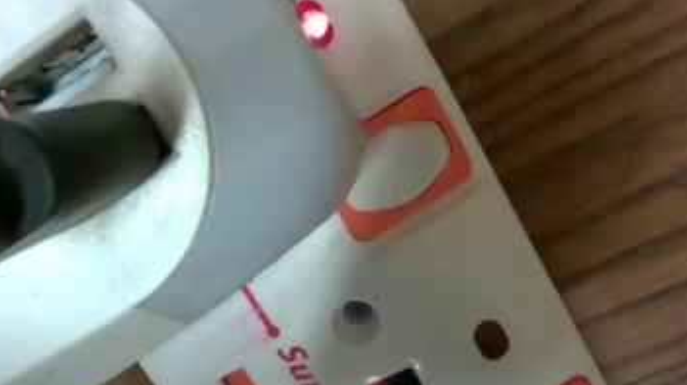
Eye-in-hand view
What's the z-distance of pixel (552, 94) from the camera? 115 mm, roughly.
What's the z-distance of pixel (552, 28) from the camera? 113 mm, roughly.
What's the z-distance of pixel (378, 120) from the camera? 94 mm, roughly.
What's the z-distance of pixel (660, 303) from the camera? 122 mm, roughly.
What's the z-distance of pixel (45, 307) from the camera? 64 mm, roughly.
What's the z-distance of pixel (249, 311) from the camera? 98 mm, roughly.
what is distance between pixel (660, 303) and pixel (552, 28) About 56 mm, straight-line.
